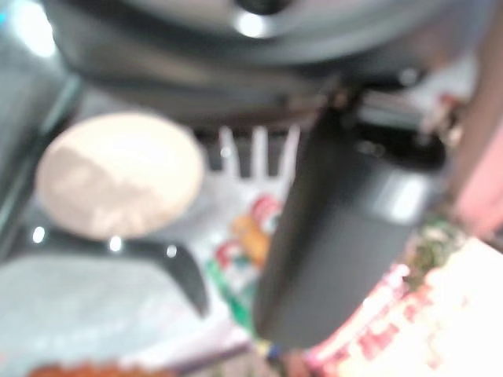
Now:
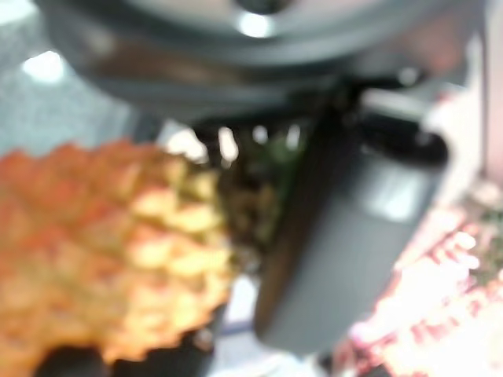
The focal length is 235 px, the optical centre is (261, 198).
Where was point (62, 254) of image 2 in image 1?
out of view
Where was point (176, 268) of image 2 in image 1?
moved
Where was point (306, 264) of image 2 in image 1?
moved
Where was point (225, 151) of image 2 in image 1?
moved
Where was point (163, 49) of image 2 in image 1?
on the gripper
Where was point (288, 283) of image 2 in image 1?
moved
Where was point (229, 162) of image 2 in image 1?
moved
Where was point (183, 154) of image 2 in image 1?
moved
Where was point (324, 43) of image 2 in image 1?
on the gripper
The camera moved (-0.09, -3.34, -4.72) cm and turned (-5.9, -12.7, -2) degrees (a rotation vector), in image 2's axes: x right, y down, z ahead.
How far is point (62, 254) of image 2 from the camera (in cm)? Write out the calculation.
Same point in image 1: out of view, so can't triangulate
Estimated depth ≈ 8.9 cm
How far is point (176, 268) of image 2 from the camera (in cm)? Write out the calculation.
Same point in image 1: it moved, so can't triangulate
Estimated depth ≈ 10.2 cm
